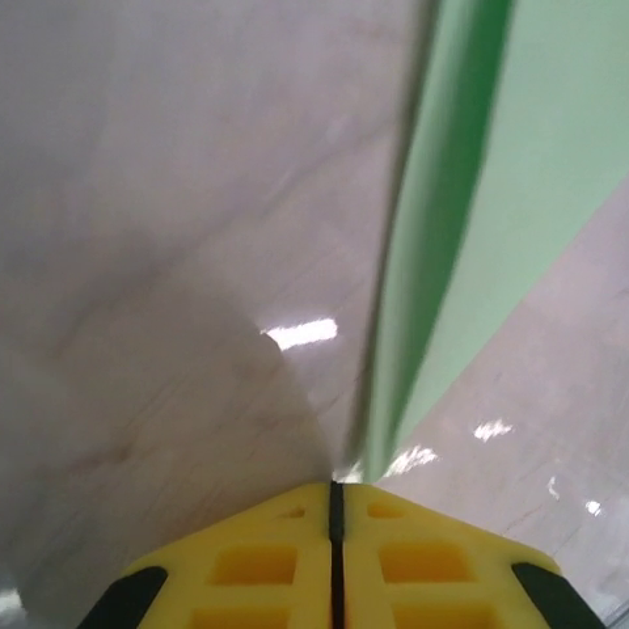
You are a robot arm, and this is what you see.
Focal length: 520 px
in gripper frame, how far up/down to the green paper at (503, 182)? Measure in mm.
up by 54 millimetres
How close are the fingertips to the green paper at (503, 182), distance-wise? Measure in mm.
66 millimetres
